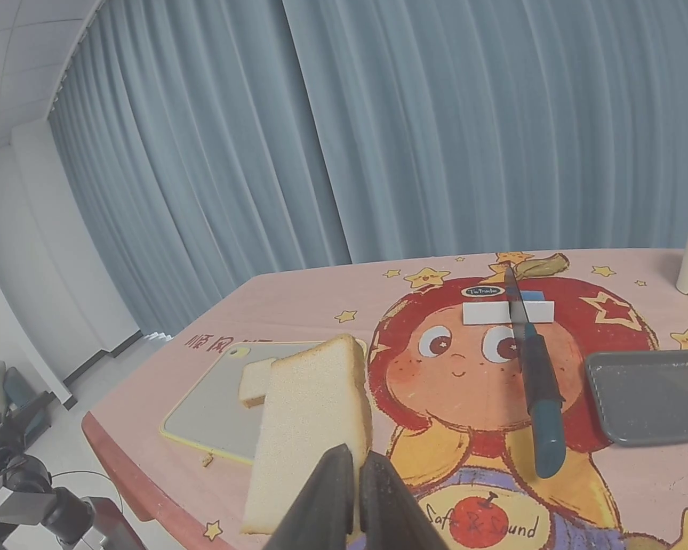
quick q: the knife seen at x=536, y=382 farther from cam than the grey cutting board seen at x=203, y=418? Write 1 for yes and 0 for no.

0

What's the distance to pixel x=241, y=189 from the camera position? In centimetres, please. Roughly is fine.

137 cm

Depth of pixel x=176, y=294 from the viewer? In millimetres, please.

2104 mm

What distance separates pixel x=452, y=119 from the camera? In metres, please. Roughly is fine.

0.85 m

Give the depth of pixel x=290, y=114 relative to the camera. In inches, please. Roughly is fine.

41 in

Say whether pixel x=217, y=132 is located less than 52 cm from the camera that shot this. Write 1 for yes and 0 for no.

0

